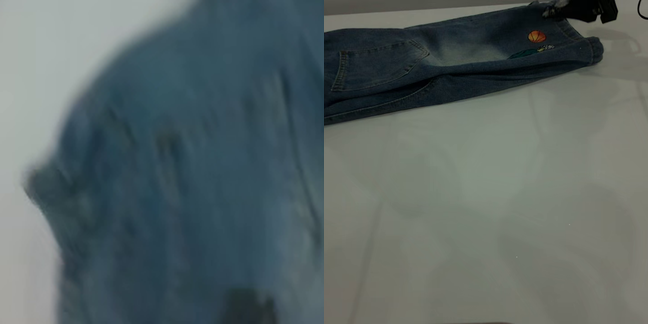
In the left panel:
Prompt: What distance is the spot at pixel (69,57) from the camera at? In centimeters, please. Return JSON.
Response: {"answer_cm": 59.4}

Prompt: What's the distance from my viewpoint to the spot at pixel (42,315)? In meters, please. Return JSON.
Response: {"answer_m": 0.676}

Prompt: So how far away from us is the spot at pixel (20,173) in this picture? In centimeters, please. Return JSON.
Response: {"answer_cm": 70.4}

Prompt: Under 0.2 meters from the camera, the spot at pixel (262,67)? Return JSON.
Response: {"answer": false}

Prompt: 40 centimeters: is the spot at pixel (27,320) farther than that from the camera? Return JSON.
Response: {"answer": true}

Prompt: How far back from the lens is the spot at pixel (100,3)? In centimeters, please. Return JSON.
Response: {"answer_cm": 53.8}

